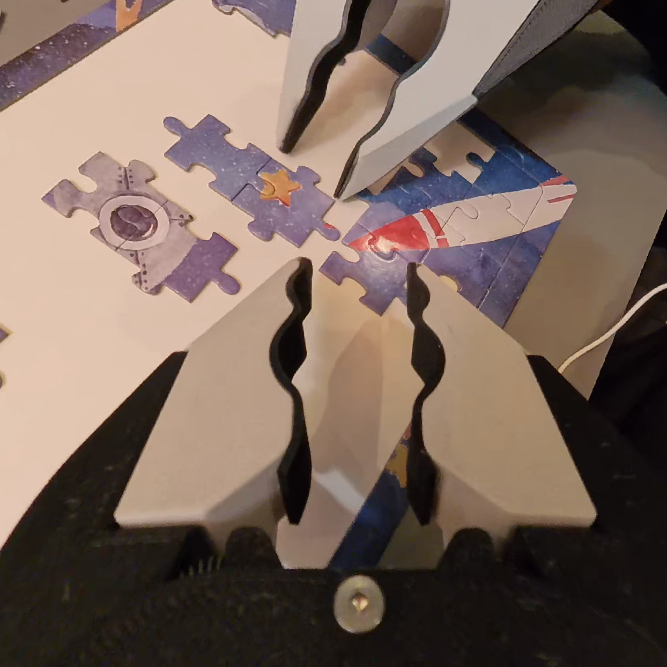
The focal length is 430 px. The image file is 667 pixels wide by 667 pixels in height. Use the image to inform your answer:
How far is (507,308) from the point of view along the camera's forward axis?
7.21 inches

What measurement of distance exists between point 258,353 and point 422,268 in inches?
2.20

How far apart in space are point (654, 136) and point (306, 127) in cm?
20.5

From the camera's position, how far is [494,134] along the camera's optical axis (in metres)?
0.21

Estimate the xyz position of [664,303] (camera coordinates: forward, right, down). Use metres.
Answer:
(0.272, 0.224, -0.022)

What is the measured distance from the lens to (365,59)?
7.99 inches

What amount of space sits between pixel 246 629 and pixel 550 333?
0.17 metres

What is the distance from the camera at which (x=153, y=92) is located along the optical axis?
0.581 ft

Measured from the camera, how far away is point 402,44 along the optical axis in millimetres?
210

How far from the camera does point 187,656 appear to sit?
0.05m

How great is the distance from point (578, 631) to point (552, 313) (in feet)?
0.53

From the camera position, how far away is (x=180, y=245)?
0.16 m

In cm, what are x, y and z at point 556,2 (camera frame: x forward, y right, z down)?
(11.6, 6.6, -9.8)

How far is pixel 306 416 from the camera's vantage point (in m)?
0.16

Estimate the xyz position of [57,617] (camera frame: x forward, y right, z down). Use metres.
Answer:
(0.057, -0.033, 0.034)

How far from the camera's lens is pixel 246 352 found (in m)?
0.10
